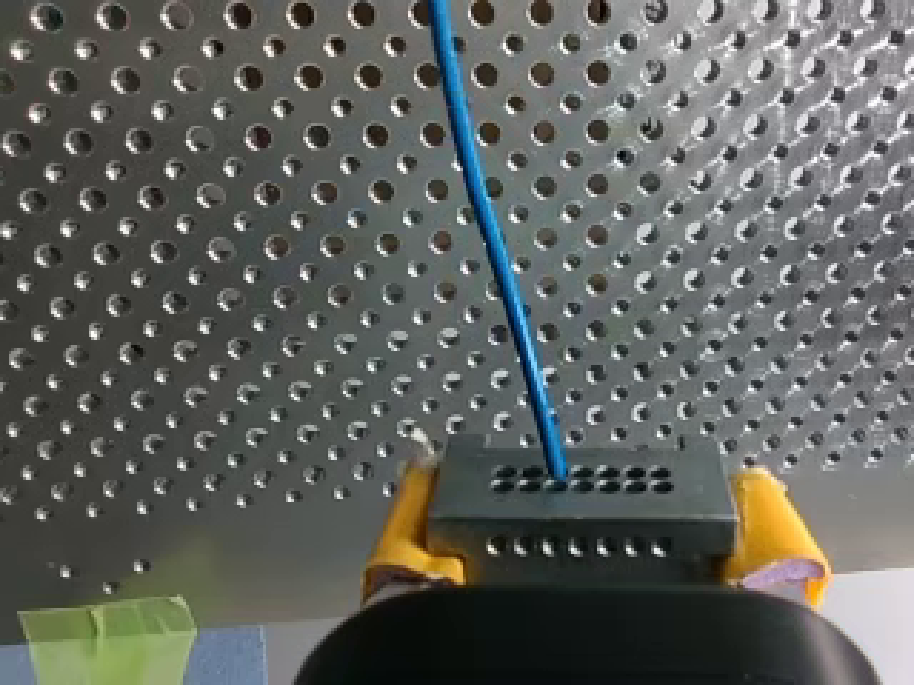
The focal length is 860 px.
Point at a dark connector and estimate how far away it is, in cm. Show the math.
Pixel: (578, 495)
Endpoints: (430, 508), (733, 520)
Apparent size = √((733 − 430)² + (520 − 508)²) = 303 px
True size ≈ 4.2 cm
Depth = focal length × true size / apparent size = 860 × 4.2 / 303 = 11.9 cm
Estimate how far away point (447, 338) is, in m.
0.351
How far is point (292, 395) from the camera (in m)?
0.349
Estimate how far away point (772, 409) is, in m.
0.384
